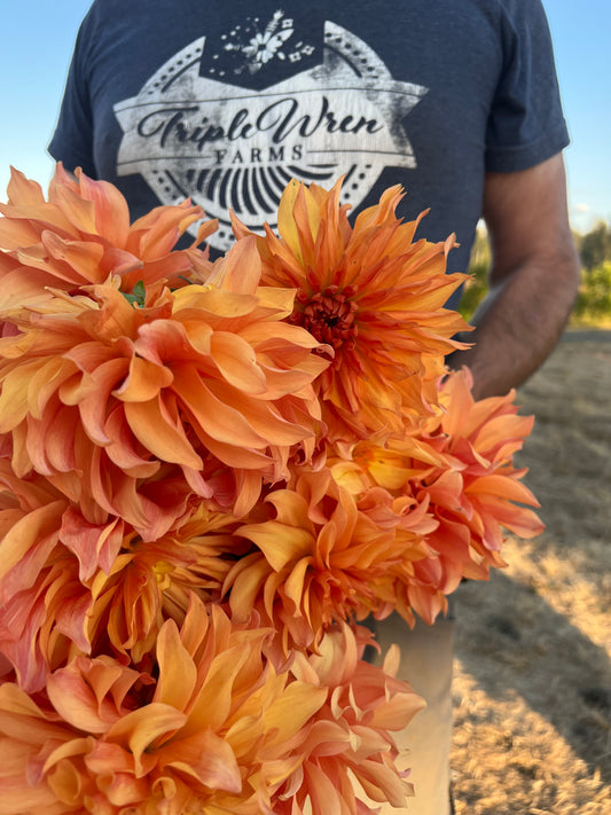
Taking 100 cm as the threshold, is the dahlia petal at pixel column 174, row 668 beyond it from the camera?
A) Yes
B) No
B)
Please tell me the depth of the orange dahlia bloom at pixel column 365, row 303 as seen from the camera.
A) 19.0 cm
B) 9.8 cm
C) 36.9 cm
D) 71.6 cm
D)
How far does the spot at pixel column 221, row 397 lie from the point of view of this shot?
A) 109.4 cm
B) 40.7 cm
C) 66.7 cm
C)
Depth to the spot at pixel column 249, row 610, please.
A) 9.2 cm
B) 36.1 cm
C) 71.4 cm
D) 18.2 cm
C)
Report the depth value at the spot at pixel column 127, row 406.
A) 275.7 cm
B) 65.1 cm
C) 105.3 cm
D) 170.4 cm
B)
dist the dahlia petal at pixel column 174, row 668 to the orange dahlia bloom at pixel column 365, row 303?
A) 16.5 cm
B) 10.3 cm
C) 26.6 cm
C)
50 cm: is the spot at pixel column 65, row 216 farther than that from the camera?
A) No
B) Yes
B)
